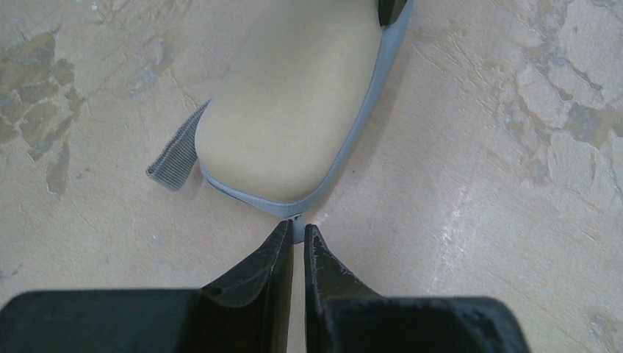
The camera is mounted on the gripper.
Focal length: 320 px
depth to the surface at (130, 89) (meters): 0.206
the surface at (591, 80) depth (meters): 0.201
line length the surface at (131, 100) to the surface at (113, 172) (meters): 0.048
the surface at (203, 51)-the surface at (338, 98) closer to camera: surface at (338, 98)
